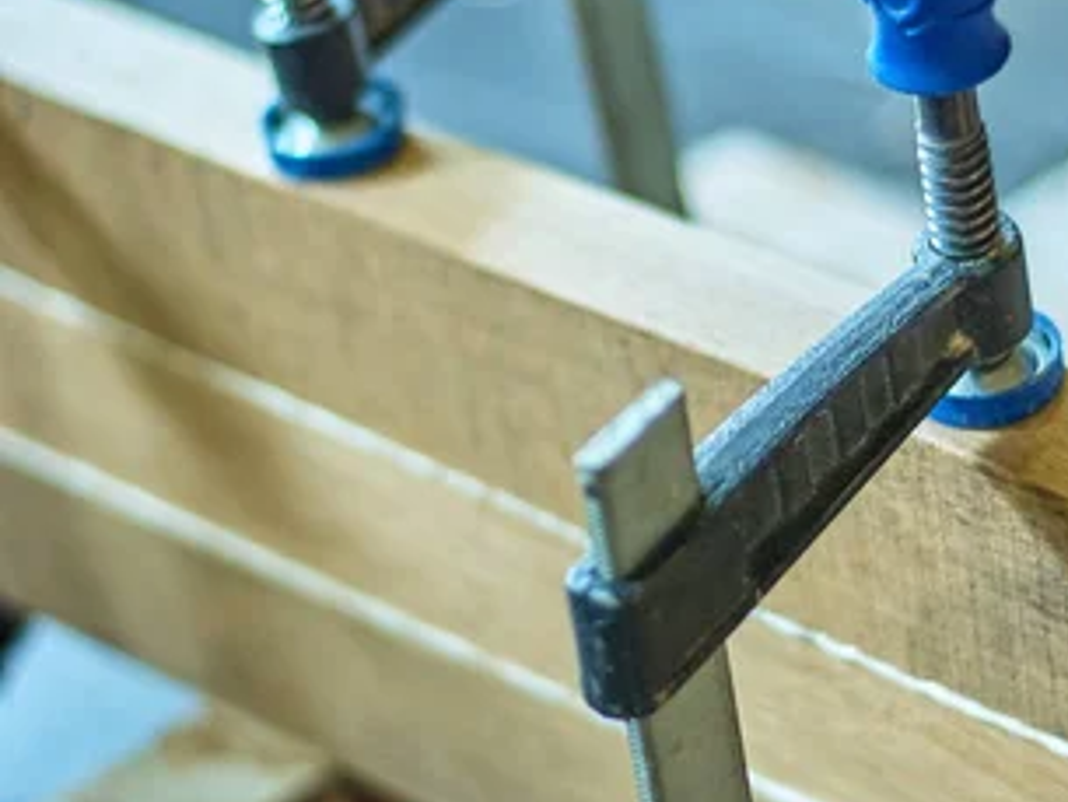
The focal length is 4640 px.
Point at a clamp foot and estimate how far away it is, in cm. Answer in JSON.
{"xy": [337, 138], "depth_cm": 113.9}
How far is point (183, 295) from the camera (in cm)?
119.3
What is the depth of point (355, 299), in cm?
114.1
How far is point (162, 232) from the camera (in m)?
1.185
